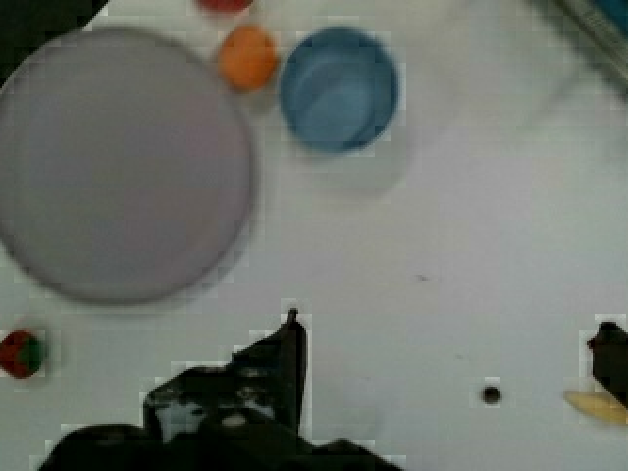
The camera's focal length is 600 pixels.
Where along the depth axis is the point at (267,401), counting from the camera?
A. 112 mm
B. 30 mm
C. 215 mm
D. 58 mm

A

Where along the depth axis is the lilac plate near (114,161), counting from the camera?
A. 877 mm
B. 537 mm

B

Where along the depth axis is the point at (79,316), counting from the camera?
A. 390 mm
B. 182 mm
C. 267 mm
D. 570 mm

D

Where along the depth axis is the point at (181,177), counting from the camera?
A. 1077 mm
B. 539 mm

B

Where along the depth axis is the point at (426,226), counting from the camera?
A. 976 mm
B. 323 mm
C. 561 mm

C

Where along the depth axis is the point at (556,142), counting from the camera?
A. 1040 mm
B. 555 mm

B

